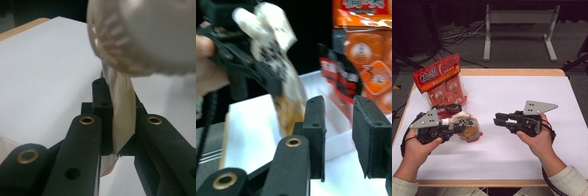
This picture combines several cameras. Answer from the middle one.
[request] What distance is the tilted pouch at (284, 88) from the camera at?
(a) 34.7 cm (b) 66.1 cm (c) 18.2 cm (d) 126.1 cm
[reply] (c) 18.2 cm
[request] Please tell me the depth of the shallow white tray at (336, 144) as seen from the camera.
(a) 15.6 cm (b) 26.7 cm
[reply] (b) 26.7 cm
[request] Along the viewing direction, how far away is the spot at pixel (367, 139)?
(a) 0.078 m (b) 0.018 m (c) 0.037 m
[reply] (a) 0.078 m
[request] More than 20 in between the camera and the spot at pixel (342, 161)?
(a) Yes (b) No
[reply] (b) No
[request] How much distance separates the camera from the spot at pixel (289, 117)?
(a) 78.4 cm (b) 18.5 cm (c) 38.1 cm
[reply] (b) 18.5 cm
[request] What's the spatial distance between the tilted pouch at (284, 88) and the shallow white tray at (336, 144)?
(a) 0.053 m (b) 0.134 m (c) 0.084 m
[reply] (b) 0.134 m
